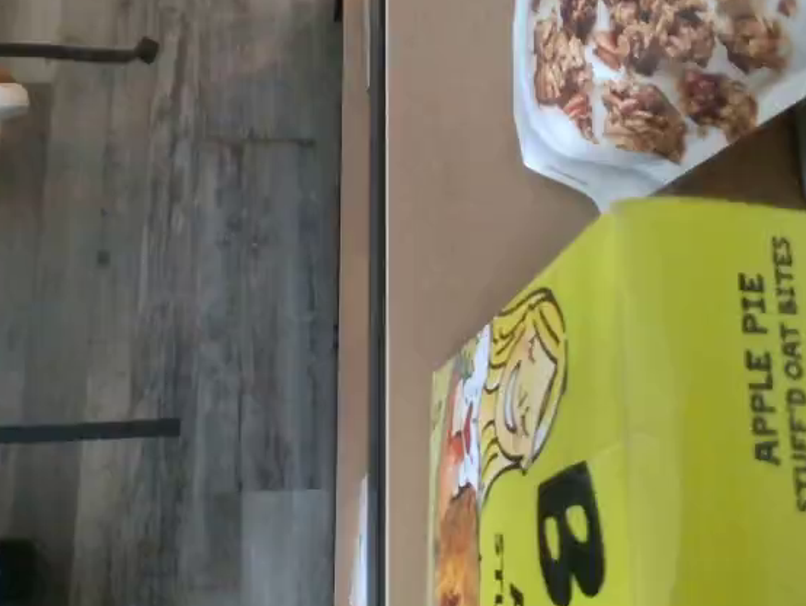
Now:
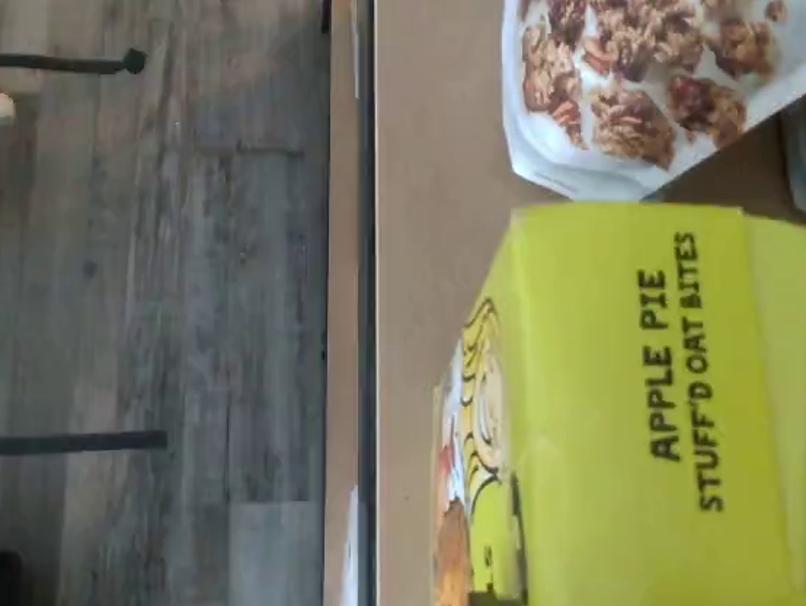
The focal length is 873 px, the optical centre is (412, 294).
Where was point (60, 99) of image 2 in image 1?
[73, 89]
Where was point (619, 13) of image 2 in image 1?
[630, 7]
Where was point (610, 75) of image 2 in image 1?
[621, 68]
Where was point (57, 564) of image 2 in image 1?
[71, 551]
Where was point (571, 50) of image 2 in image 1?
[582, 43]
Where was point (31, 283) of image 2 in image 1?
[45, 272]
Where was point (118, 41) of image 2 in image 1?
[131, 30]
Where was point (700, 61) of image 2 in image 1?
[712, 56]
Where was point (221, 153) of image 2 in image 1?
[233, 143]
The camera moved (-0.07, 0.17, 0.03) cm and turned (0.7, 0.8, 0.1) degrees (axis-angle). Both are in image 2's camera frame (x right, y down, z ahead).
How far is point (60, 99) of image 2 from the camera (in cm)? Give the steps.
Same point in image 1: (73, 89)
Lens distortion: small
Without the rotation = (73, 89) rotated by (-0.7, -0.8, -0.1) degrees = (60, 100)
Parallax in y = 100 − 99 = 1 px, too small to triangulate
Depth by eye ≈ 107.8 cm
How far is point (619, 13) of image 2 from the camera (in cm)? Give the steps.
Same point in image 1: (630, 7)
Lens distortion: small
Without the rotation = (630, 7) rotated by (-0.7, -0.8, -0.1) degrees = (616, 19)
Parallax in y = 19 − 13 = 6 px, too small to triangulate
Depth by eye ≈ 23.3 cm
